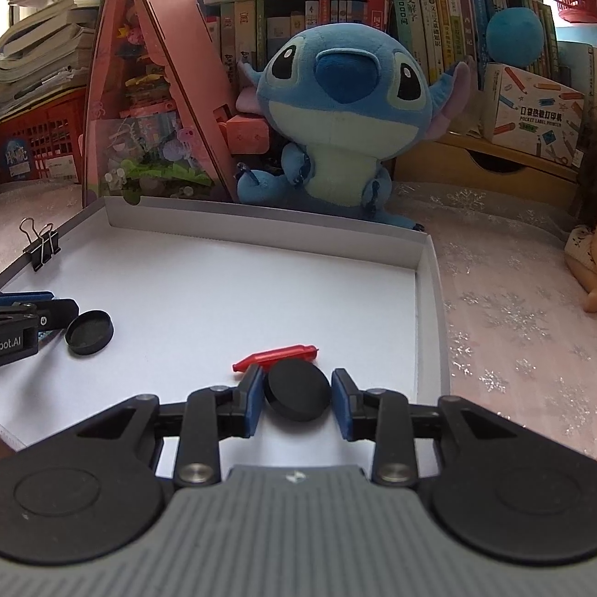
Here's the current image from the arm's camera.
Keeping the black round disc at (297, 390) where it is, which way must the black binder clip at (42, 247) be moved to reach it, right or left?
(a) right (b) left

a

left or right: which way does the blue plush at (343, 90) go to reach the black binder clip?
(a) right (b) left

b

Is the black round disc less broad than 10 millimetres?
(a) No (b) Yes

a

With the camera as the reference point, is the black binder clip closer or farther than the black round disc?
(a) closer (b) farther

b

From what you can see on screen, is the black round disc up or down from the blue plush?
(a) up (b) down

b

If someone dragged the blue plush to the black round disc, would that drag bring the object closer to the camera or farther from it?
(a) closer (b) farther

a

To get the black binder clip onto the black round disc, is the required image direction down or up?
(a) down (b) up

a

